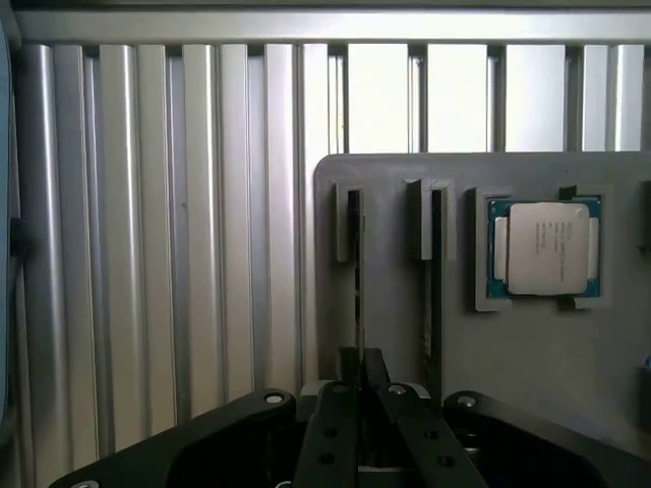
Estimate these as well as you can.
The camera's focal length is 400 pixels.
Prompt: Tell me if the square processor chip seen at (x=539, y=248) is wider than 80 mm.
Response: no

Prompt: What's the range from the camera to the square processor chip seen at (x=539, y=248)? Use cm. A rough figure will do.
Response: about 18 cm

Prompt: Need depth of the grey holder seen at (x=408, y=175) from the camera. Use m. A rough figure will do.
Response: about 0.19 m

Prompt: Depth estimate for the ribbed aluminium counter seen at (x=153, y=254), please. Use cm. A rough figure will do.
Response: about 20 cm

